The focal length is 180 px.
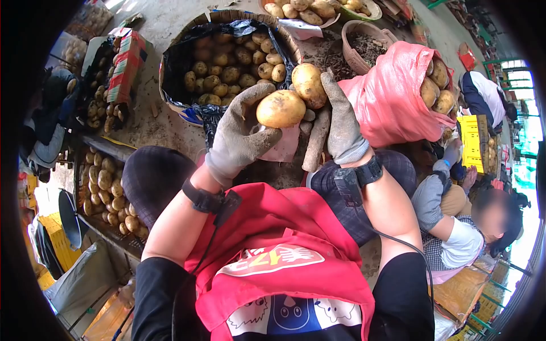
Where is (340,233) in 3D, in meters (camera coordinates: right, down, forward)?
(0.134, 0.127, 0.389)

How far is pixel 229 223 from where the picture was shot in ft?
1.328

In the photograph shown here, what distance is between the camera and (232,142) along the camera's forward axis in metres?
0.241

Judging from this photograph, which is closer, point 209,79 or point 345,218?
point 345,218

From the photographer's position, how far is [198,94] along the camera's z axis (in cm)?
58.9

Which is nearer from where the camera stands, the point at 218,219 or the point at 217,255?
the point at 218,219

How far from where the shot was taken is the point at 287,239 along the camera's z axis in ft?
1.123

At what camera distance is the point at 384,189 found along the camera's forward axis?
26.5 centimetres

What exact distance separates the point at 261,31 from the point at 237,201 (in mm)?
644

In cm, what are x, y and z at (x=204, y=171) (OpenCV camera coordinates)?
(-12.4, -1.4, 25.2)

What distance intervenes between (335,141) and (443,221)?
0.508m

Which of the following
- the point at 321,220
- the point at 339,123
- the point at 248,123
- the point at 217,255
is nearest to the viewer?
the point at 339,123

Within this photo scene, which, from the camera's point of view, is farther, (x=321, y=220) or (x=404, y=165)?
(x=321, y=220)

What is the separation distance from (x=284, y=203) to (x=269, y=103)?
0.869ft

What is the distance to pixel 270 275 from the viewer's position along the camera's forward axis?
22.9 cm

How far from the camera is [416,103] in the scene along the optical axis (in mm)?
283

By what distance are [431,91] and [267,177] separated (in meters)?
0.663

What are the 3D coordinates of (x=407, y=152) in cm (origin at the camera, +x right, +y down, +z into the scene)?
(70.1, -15.5, 80.6)

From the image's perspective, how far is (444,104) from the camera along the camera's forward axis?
0.284m

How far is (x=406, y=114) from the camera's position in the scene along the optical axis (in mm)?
355

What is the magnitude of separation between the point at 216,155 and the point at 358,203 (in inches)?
9.42

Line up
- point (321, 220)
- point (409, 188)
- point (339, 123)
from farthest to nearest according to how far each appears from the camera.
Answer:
point (321, 220) → point (409, 188) → point (339, 123)

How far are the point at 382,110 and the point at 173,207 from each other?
58.8 cm
